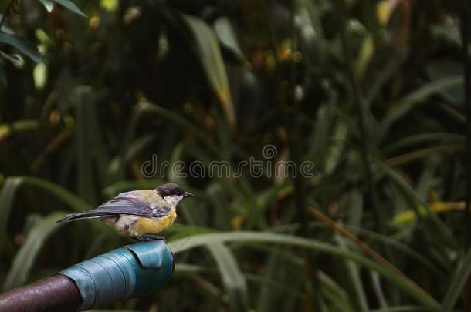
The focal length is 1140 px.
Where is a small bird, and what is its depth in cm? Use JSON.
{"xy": [139, 211], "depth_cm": 107.6}
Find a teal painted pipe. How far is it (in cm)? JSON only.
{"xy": [122, 273], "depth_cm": 101.8}
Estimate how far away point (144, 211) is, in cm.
107.8
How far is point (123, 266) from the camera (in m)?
1.024
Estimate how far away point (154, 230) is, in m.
1.060
